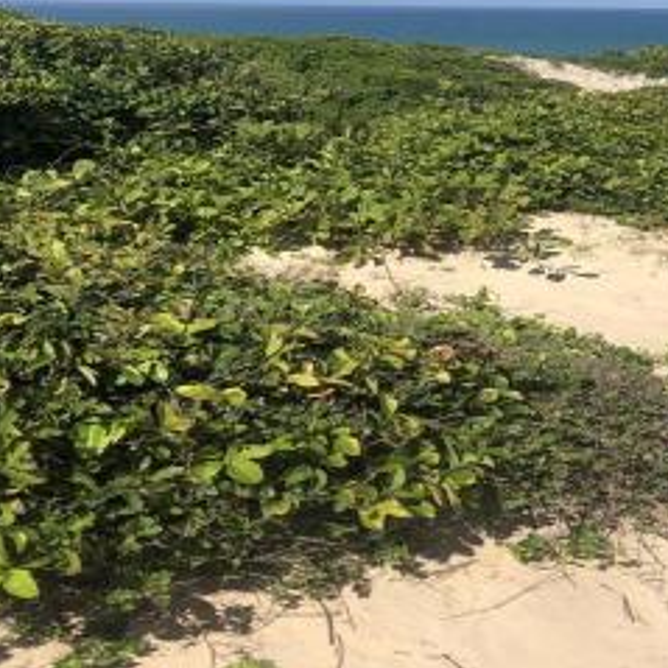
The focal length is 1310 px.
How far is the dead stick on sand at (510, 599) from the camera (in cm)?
392.9
